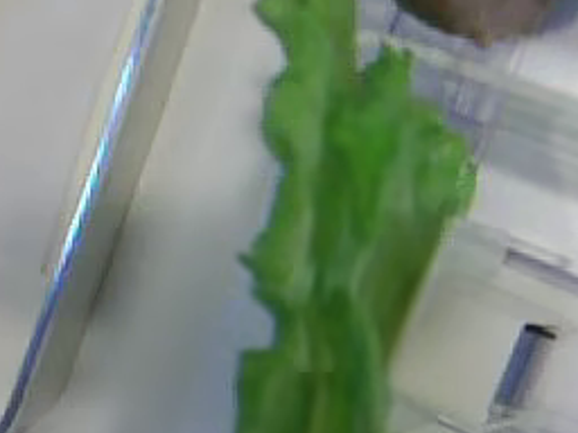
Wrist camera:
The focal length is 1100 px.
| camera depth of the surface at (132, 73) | 23.0 cm |
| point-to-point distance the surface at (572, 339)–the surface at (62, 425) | 11.8 cm |
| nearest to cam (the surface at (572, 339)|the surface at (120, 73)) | The surface at (572, 339) |
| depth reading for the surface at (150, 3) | 22.6 cm |
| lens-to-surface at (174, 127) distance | 24.3 cm |
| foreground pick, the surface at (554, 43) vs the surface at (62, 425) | The surface at (554, 43) |
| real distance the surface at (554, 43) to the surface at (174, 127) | 8.3 cm |
